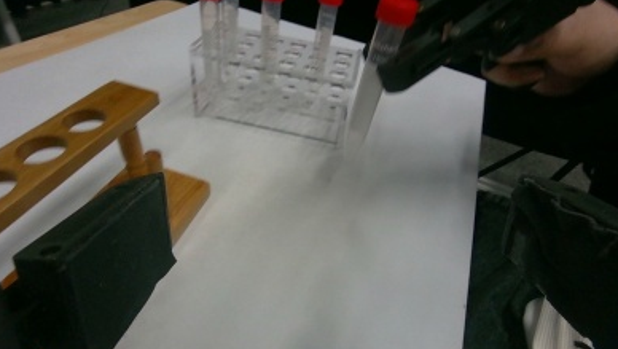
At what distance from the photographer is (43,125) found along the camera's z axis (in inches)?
7.32

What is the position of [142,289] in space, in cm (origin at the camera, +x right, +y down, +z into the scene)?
(-3.6, 2.5, 7.5)

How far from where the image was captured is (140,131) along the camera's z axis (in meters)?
0.328

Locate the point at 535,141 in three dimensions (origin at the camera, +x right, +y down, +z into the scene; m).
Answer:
(0.893, -0.132, 1.366)

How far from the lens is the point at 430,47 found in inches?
7.81

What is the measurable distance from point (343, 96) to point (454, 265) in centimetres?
16.7

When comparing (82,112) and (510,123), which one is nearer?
(82,112)

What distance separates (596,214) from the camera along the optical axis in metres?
0.067

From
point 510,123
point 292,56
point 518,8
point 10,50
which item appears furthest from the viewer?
point 510,123

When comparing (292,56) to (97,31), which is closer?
(292,56)

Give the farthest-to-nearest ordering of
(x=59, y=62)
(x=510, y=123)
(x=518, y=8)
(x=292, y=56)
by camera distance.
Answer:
1. (x=510, y=123)
2. (x=59, y=62)
3. (x=292, y=56)
4. (x=518, y=8)

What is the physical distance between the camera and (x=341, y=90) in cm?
31.3

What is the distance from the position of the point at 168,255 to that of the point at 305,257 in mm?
172

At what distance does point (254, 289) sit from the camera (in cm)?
22.5

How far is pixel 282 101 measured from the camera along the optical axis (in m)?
0.330

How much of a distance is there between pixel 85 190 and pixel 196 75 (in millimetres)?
143

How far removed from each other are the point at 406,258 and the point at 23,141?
0.819ft

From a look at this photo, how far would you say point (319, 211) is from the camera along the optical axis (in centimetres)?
28.3

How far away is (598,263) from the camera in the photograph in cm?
6.5

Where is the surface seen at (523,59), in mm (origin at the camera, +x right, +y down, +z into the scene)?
(137, -74, 222)

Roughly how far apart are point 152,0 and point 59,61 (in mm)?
1200

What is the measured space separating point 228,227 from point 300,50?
193 millimetres

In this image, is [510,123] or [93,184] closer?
[93,184]
